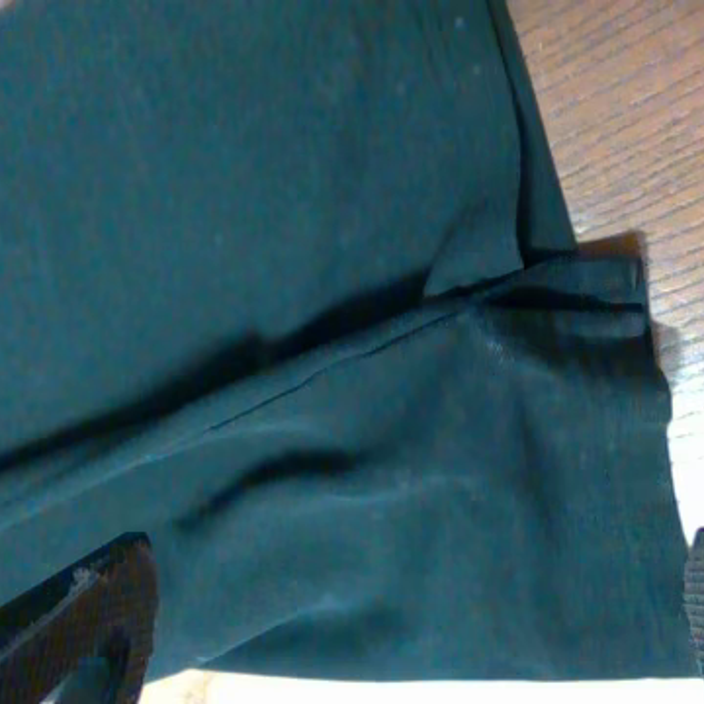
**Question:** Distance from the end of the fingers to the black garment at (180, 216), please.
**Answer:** 7 inches away.

